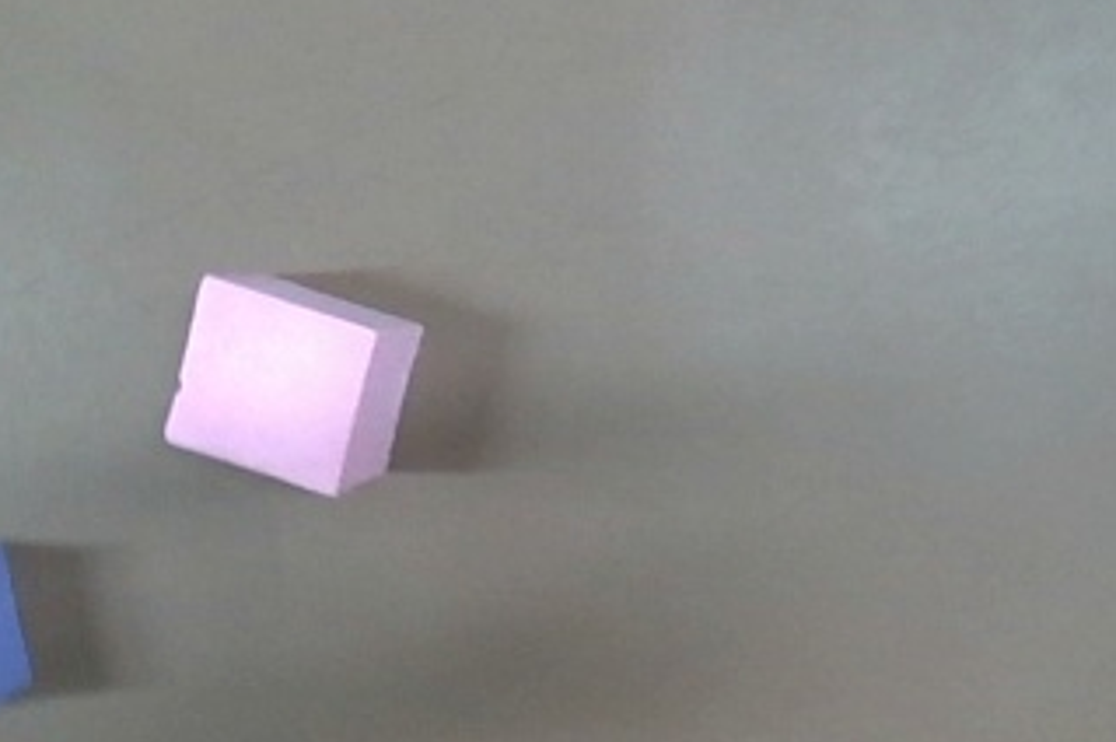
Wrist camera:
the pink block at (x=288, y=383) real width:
7.6 centimetres.
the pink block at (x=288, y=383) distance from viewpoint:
45.7 centimetres.
